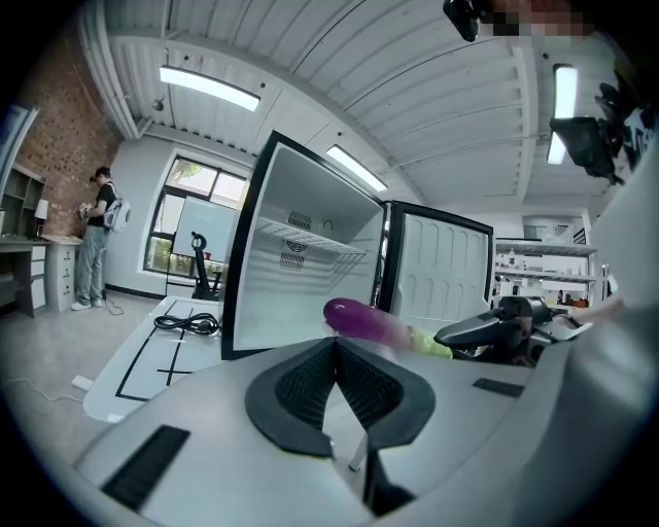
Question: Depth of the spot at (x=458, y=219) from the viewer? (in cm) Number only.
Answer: 44.4

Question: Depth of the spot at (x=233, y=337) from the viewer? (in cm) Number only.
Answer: 24.1

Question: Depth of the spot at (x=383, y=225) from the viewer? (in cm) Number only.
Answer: 49.5

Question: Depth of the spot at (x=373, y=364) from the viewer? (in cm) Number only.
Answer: 7.1

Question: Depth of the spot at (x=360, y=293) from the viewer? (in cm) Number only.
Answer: 51.3

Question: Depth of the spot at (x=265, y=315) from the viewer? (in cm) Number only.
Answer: 46.4

